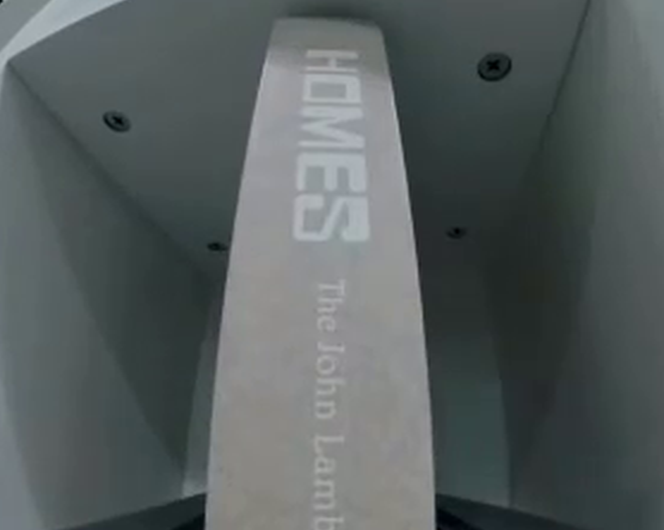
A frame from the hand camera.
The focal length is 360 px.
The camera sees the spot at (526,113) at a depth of 0.166 m.
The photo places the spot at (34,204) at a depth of 0.152 m.
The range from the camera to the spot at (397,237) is 0.083 m.
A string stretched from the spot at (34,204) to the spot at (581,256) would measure 0.262 m.
